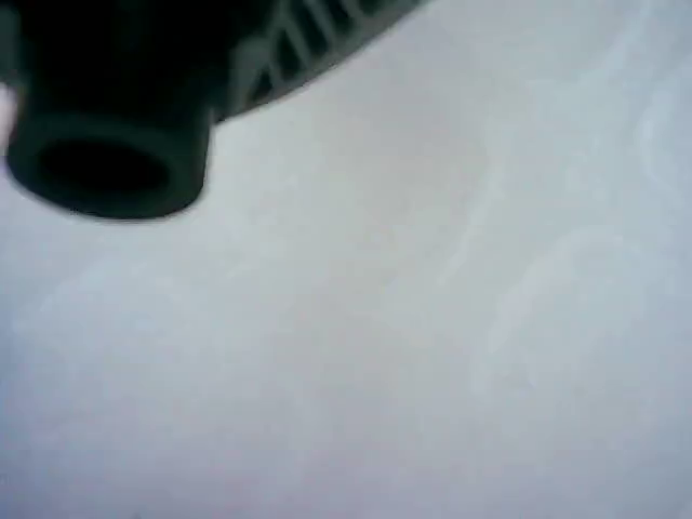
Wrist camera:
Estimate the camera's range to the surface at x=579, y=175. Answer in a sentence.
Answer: It's 8.0 in away.
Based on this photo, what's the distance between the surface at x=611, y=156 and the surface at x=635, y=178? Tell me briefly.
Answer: Around 0.6 in, point to point.
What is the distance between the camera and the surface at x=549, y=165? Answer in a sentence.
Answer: The depth is 8.0 in.
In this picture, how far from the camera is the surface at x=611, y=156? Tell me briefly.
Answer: Estimated at 7.9 in.
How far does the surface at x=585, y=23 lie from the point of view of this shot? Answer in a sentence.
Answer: Its depth is about 7.3 in.
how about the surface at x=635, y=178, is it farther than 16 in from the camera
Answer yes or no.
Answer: No
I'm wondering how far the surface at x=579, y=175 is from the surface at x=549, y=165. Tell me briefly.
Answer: Somewhere around 0.5 in.
